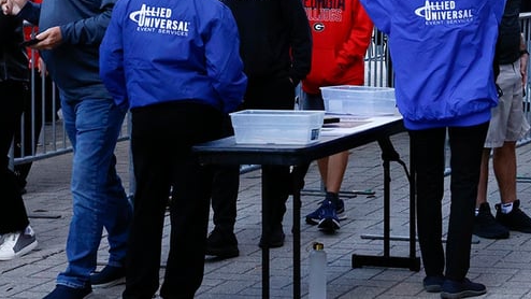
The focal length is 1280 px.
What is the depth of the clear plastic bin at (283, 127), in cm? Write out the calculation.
Edges: (231, 123), (323, 123)
True size ≈ 39.3 cm
Size in the image = 323 - 231 = 92 px
Depth = focal length * true size / size in the image = 1280 * 39.3 / 92 = 546.8 cm
